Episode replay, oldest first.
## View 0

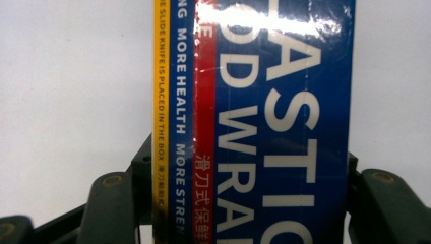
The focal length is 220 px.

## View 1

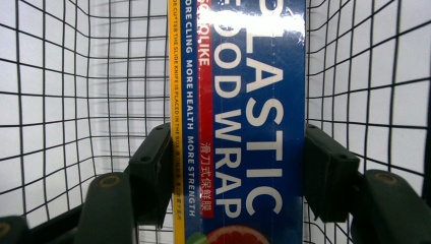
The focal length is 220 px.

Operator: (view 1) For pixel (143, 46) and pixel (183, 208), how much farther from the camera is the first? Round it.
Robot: 6 cm
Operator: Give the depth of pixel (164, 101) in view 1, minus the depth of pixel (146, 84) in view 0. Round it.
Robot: 3 cm
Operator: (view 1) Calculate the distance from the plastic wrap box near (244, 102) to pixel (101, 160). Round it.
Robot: 12 cm
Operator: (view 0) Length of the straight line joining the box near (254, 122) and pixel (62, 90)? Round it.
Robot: 11 cm
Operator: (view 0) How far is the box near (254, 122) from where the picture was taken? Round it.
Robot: 5 cm
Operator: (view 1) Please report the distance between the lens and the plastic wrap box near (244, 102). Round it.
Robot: 7 cm
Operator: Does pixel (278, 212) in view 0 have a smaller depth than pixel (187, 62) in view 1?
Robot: yes
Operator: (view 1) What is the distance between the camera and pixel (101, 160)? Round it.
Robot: 15 cm
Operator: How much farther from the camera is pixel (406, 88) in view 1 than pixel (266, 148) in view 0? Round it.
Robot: 7 cm
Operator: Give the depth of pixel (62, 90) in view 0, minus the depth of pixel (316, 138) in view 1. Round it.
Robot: 4 cm
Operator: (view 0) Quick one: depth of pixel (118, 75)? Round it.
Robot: 11 cm
